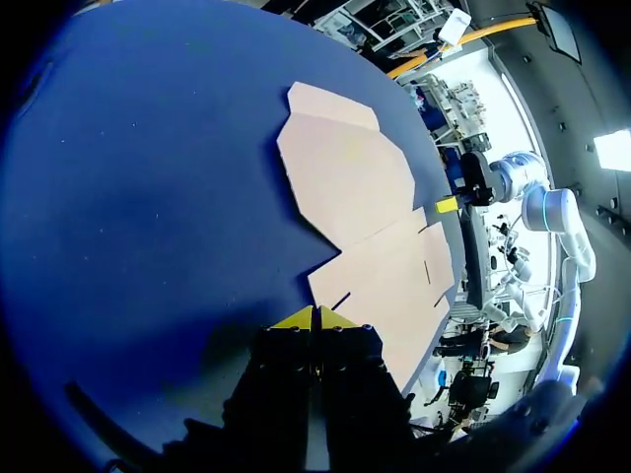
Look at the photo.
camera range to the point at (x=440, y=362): 178 cm
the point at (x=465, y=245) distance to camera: 110 cm
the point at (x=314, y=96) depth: 20 cm
